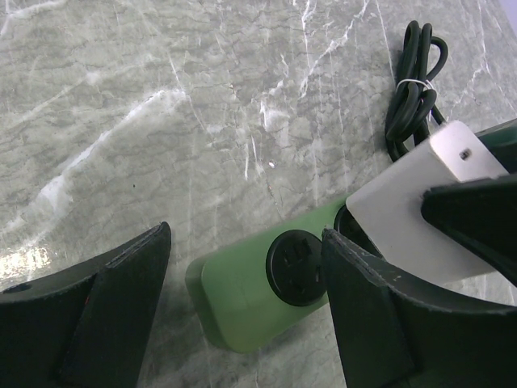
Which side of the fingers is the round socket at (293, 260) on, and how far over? Estimate: 23 millimetres to the right.
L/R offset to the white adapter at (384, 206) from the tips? Maybe 62 millimetres to the right.
